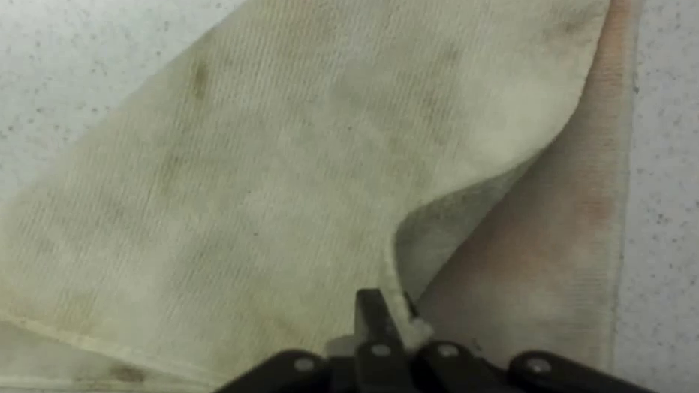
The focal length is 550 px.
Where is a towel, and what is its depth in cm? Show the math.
Position in the image: (374, 143)
Opposite edges: (23, 189), (625, 189)
Apparent size = 625 - 23 = 602 px
Physical size ≈ 22.9 cm
Depth = focal length * physical size / apparent size = 550 * 22.9 / 602 = 20.9 cm
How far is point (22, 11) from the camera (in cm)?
21.5
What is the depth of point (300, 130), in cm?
20.5
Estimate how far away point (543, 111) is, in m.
0.20
